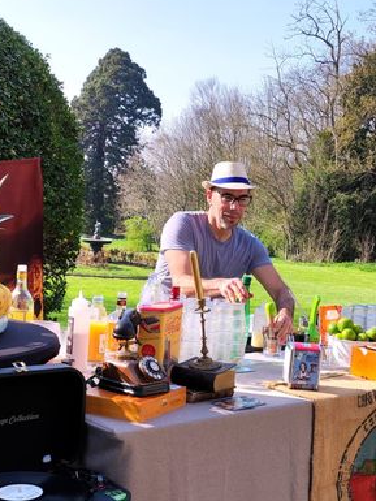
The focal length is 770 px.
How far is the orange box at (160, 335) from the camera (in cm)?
233.0
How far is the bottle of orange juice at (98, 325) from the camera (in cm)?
248.6
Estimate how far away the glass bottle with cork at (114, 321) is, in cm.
246.1
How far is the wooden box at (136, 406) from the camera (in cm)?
202.9
